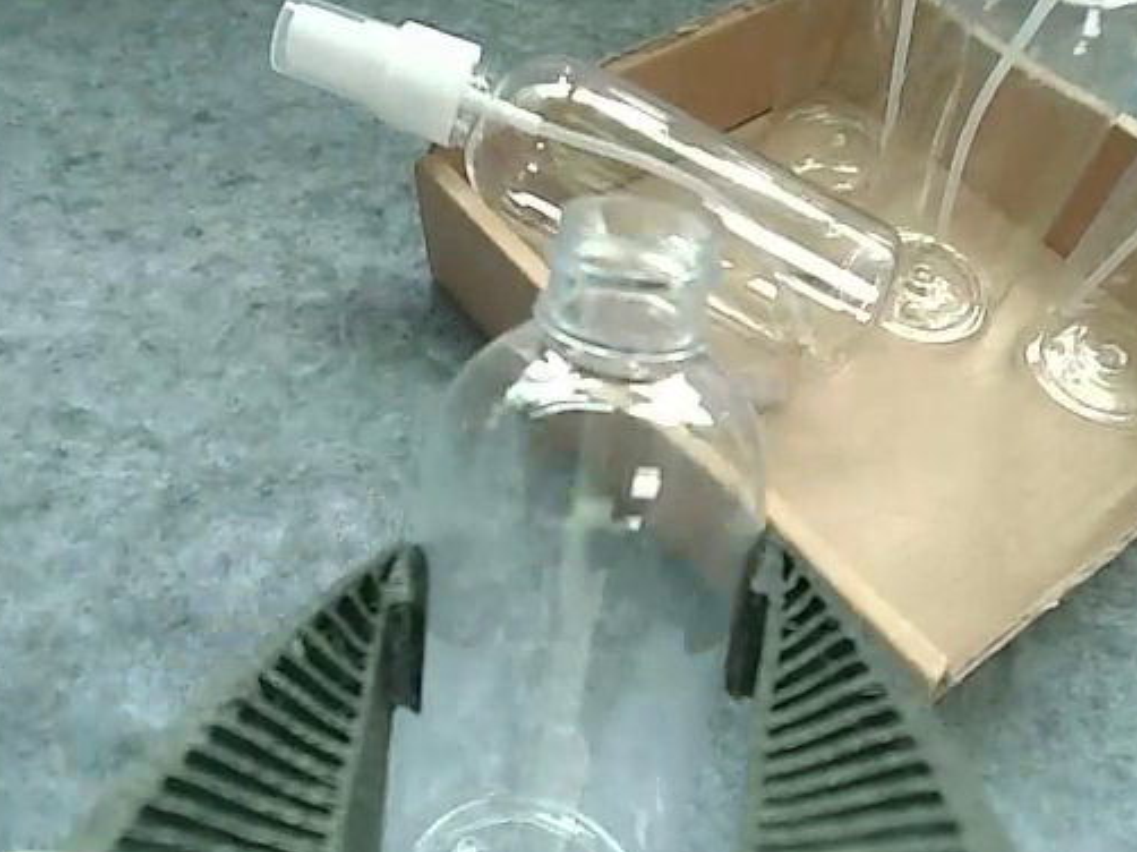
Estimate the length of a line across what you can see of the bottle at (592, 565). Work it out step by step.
True size ≈ 3.8 cm
Edge pixels: (427, 551), (743, 578)
Size in the image = sqrt((743 - 427)^2 + (578 - 551)^2) = 317 px
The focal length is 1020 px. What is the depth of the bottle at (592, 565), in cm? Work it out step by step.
Distance = focal length * true size / size in the image = 1020 * 3.8 / 317 = 12.2 cm
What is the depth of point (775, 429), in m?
0.242
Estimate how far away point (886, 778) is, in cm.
8.9
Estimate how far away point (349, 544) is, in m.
0.218
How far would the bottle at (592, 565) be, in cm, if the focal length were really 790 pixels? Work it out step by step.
Distance = focal length * true size / size in the image = 790 * 3.8 / 317 = 9.5 cm
